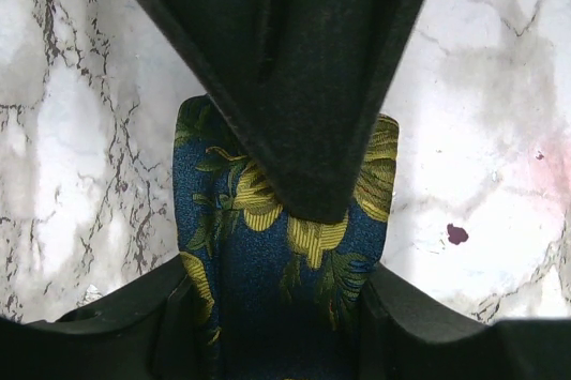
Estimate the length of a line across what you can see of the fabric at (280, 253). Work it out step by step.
Physical size: about 4.8 cm
Edges: (178, 243), (374, 264)
Apparent size = sqrt((374 - 178)^2 + (264 - 243)^2) = 197 px
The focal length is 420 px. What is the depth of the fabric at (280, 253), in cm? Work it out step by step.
Distance from the camera = focal length * physical size / apparent size = 420 * 4.8 / 197 = 10.2 cm
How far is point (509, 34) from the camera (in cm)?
17.6
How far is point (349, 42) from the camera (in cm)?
7.5
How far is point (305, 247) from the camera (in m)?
0.10
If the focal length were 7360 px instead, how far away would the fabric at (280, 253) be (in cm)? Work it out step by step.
Distance from the camera = focal length * physical size / apparent size = 7360 * 4.8 / 197 = 179.3 cm
